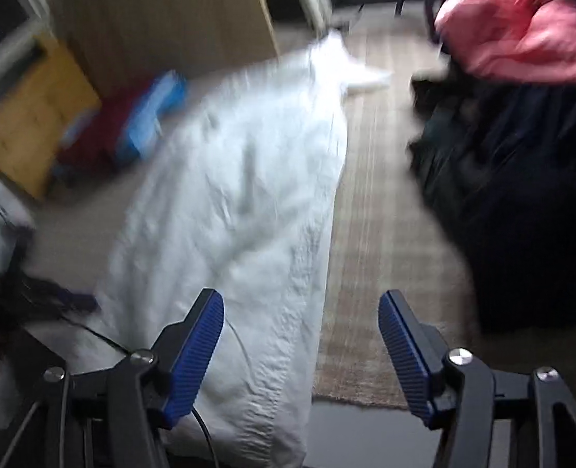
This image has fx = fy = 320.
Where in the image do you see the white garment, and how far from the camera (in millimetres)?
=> (246, 203), 357 millimetres
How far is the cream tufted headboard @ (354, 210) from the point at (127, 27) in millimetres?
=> There isn't a cream tufted headboard in this view.
